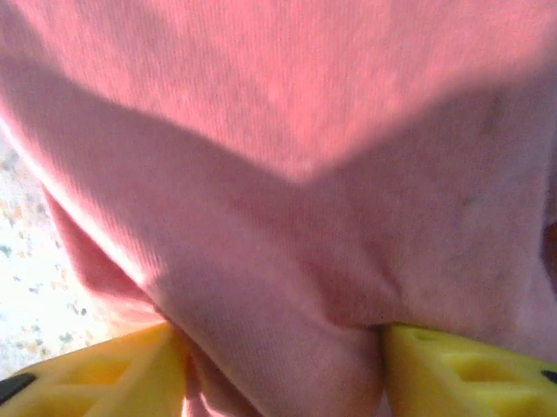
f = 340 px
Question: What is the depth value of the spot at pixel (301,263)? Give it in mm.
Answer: 89 millimeters

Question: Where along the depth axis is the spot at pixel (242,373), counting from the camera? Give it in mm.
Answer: 81 millimeters

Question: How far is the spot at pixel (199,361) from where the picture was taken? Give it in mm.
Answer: 86 millimeters

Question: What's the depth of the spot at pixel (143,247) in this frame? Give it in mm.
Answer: 79 millimeters

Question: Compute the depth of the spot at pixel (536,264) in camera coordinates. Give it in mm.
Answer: 91 millimeters

